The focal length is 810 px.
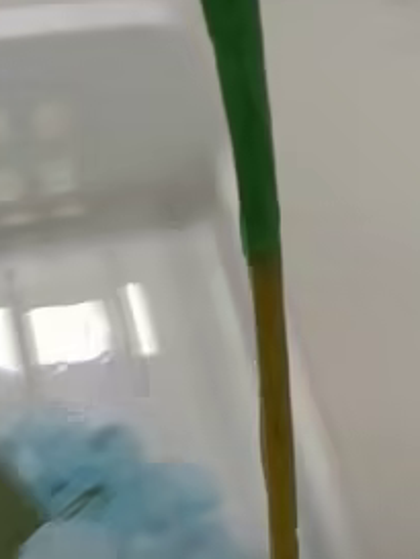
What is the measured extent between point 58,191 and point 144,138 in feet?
0.164

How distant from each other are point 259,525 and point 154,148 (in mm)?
185

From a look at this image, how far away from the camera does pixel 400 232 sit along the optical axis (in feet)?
1.451

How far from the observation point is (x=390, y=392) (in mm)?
403

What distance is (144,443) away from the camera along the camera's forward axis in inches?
14.55

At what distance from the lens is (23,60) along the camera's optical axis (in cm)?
32.8

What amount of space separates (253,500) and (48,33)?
21.7 centimetres

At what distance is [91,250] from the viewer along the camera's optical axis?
412 mm

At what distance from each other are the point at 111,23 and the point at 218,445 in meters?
0.189

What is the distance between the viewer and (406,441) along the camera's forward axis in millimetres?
393

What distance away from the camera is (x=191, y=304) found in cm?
40.5

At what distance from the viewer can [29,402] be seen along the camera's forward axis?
376 mm

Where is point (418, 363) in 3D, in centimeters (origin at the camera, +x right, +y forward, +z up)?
(10.9, 41.1, -4.4)

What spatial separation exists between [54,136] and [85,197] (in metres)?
0.043

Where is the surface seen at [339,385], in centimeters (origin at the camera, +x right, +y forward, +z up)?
(6.5, 40.1, -5.4)

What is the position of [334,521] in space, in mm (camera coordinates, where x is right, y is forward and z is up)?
(53, 334, -103)

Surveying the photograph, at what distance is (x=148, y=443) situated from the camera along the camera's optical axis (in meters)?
0.370

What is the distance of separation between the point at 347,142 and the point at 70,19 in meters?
0.193
